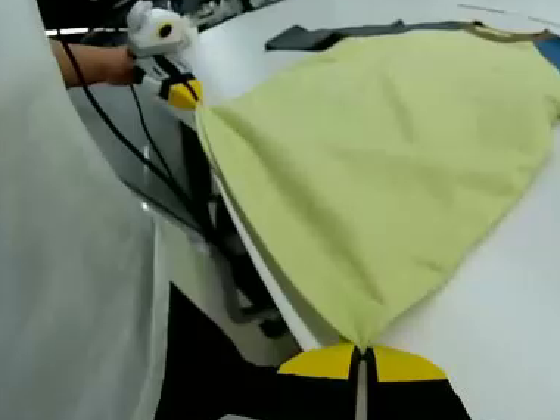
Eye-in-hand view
**how far away is the point at x=152, y=15 from the camera in this shot
Roughly is fine.**
360mm, roughly.

**Give the depth of the point at x=268, y=202 relative to the camera. Roughly is fine.**
Roughly 201mm from the viewpoint.

**What is the depth value of the point at x=453, y=118? Roughly is fine.**
Roughly 193mm.

**Check if the point at x=123, y=299 is closer to camera than the point at x=177, y=103.**
Yes.

**Estimate depth: the point at x=142, y=248. Roughly is fine.**
Roughly 291mm.

